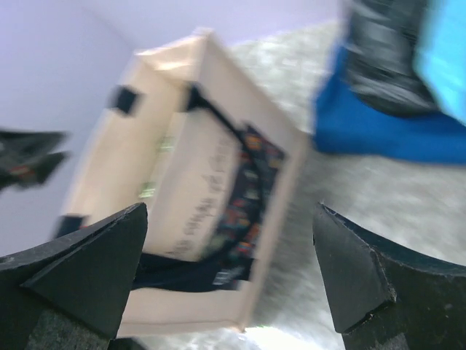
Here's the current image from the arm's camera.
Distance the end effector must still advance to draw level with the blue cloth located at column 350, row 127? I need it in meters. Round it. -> 0.24 meters
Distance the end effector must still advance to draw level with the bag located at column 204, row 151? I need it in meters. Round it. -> 0.13 meters
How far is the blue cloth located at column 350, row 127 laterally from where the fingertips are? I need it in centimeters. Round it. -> right: 17 centimeters
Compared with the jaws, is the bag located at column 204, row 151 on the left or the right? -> left
